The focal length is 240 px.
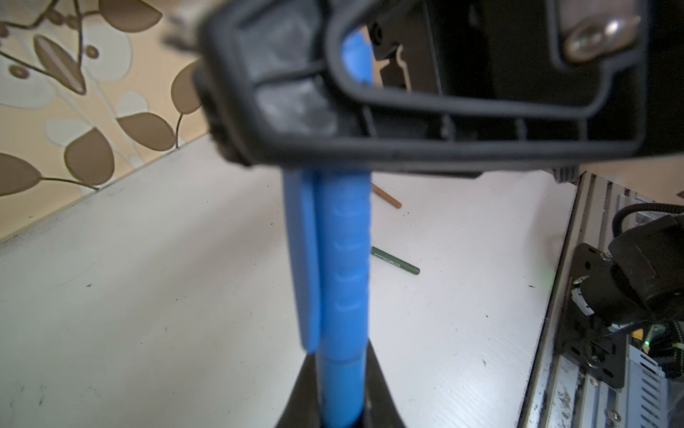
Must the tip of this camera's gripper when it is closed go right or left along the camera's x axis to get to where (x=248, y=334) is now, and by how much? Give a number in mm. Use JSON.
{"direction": "left", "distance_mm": 122}

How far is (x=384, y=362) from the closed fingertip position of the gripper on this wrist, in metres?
0.25

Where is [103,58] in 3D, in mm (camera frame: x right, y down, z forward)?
(-391, -237, 390)

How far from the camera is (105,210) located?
419mm

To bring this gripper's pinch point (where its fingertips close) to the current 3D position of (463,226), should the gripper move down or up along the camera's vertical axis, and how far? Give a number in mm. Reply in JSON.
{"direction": "up", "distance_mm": 29}

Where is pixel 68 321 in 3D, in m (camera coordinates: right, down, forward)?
(-0.360, 0.134, 0.314)

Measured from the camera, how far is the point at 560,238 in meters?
0.42

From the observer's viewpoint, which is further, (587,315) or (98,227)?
(98,227)

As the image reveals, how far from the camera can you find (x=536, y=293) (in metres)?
0.36

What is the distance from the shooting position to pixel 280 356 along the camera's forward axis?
29.9cm

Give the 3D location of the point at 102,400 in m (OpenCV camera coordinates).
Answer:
(-0.270, 0.198, 0.268)

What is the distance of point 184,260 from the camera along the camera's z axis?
36.9 centimetres

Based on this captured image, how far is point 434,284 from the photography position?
360mm

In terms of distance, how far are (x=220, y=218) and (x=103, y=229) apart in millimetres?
188

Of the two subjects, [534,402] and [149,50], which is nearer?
[534,402]

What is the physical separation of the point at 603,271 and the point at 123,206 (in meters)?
0.75

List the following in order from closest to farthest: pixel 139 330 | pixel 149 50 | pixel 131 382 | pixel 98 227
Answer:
pixel 131 382, pixel 139 330, pixel 98 227, pixel 149 50

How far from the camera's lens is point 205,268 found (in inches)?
14.29

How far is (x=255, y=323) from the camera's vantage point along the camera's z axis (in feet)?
1.05

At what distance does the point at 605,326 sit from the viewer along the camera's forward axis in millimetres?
322

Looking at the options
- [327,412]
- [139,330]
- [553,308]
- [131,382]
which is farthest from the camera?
[553,308]

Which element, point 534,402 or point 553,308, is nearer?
point 534,402

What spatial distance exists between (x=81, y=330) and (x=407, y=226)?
483 mm

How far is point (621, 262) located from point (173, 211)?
0.64 m

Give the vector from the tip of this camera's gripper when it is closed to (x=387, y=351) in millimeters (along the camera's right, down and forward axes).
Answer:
(59, 115, 212)

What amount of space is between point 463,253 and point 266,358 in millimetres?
328

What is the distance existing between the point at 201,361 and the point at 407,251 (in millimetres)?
318
